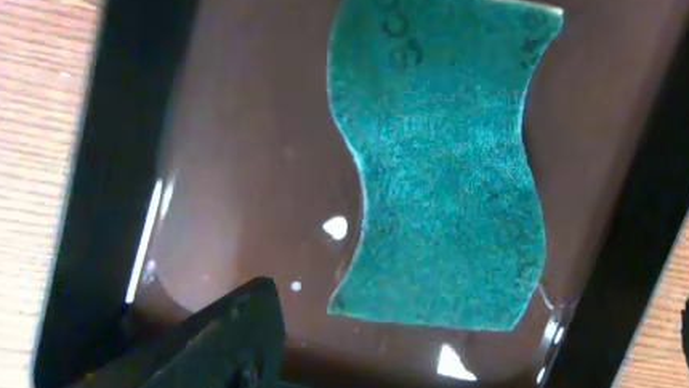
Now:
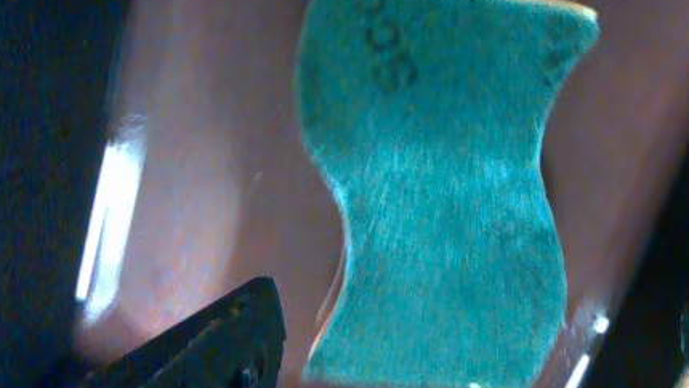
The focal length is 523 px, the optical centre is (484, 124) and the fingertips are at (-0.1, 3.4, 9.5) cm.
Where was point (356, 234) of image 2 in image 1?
[371, 191]
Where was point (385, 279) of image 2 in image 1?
[395, 230]
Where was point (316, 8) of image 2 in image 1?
[345, 5]
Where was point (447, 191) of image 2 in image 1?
[445, 154]
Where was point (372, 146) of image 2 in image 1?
[385, 116]
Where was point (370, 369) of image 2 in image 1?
[382, 311]
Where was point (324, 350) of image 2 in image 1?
[345, 292]
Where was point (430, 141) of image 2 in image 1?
[431, 112]
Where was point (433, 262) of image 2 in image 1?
[434, 215]
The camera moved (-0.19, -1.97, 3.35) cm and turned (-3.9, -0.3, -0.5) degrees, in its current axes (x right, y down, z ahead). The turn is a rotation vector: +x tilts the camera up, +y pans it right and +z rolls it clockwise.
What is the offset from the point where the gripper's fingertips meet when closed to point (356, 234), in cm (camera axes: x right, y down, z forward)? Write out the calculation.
Same point in image 1: (371, 191)
Lens distortion: small
Without the rotation = (371, 191) rotated by (3.9, 0.3, 0.5) degrees = (374, 154)
Shift in y = 154 - 234 = -80 px
Pixels from centre = 154 - 124 = 30 px
Depth = (focal length * move down - pixels from centre * move ahead) / shift = (523 * (-1.97) - 30 * 3.35) / (-80) = (-1030.31 - 100.5) / (-80) = -1130.81 / (-80) = 14.1 cm
Right of the camera = (x - centre x) * depth / focal length = (356 - 484) * 14.1 / 523 = -3.5 cm
Down from the camera = (y - centre y) * depth / focal length = (234 - 124) * 14.1 / 523 = 3.0 cm
Offset = (right, down, depth) - fingertips = (-3.5, 3.0, 14.1) - (-0.1, 3.4, 9.5) = (-3.4, -0.4, 4.6) cm
Between the fingers? no
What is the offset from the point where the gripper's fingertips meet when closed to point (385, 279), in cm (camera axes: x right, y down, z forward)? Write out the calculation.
Same point in image 1: (395, 230)
Lens distortion: small
Without the rotation = (395, 230) rotated by (3.9, 0.3, 0.5) degrees = (398, 193)
Shift in y = 193 - 279 = -86 px
Pixels from centre = 193 - 124 = 69 px
Depth = (focal length * move down - pixels from centre * move ahead) / shift = (523 * (-1.97) - 69 * 3.35) / (-86) = (-1030.31 - 231.15) / (-86) = -1261.46 / (-86) = 14.7 cm
Right of the camera = (x - centre x) * depth / focal length = (385 - 484) * 14.7 / 523 = -2.8 cm
Down from the camera = (y - centre y) * depth / focal length = (279 - 124) * 14.7 / 523 = 4.4 cm
Offset = (right, down, depth) - fingertips = (-2.8, 4.4, 14.7) - (-0.1, 3.4, 9.5) = (-2.7, 1.0, 5.2) cm
Between the fingers? no
